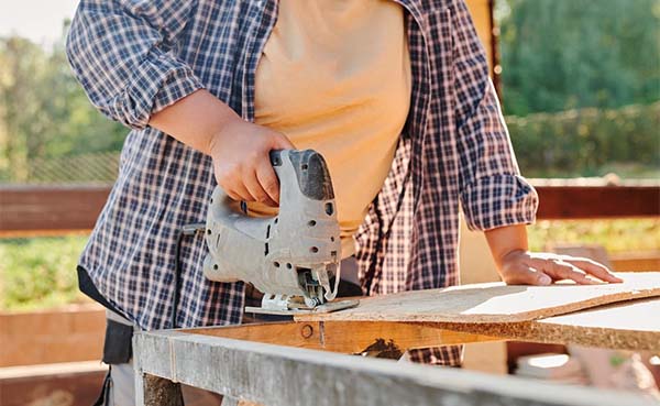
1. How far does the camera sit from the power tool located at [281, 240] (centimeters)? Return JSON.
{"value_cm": 158.2}
